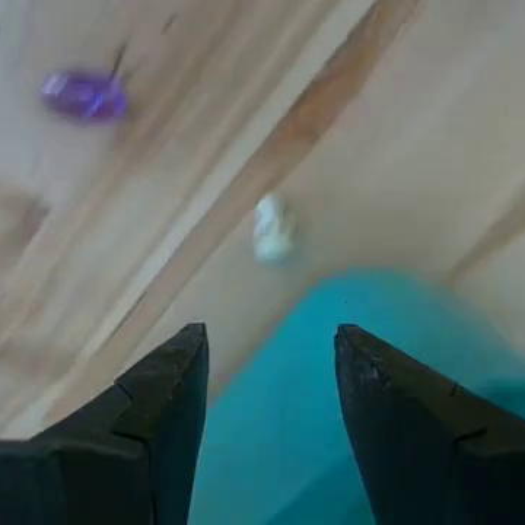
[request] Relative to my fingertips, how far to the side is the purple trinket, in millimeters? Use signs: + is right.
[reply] -56
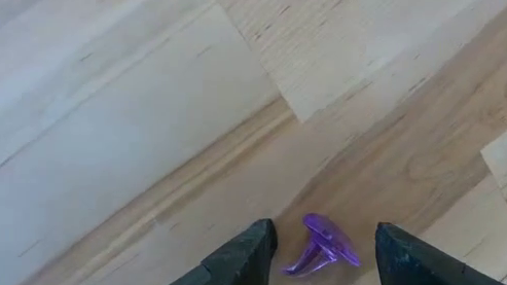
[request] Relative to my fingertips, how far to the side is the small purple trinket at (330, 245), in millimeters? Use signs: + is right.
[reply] +1
